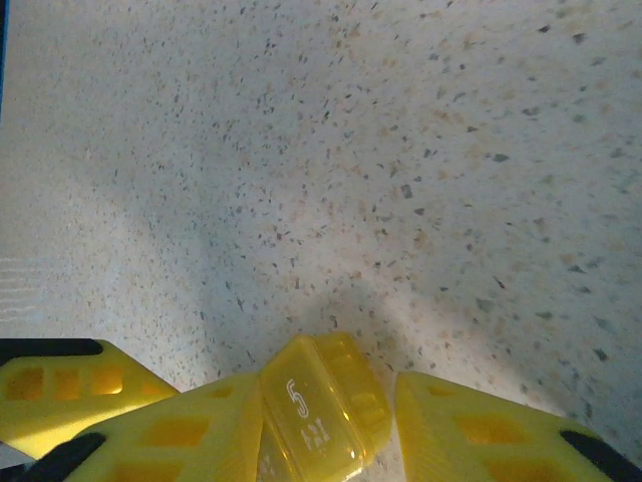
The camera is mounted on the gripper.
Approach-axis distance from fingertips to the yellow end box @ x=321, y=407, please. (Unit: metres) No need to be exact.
0.01 m
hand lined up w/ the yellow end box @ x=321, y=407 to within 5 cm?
yep
